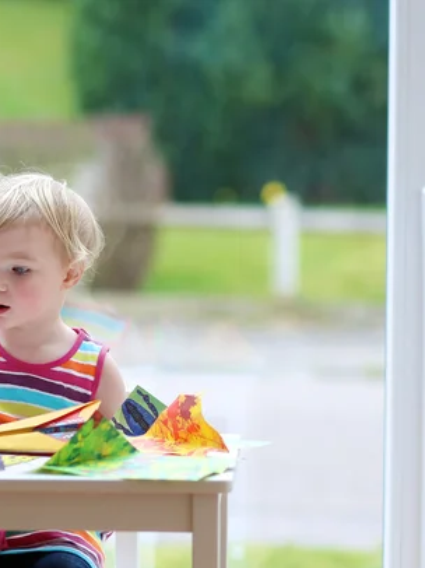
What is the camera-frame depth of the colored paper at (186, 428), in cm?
455.8
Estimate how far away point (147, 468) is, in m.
4.369
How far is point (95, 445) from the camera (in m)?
4.403
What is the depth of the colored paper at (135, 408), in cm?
466.8
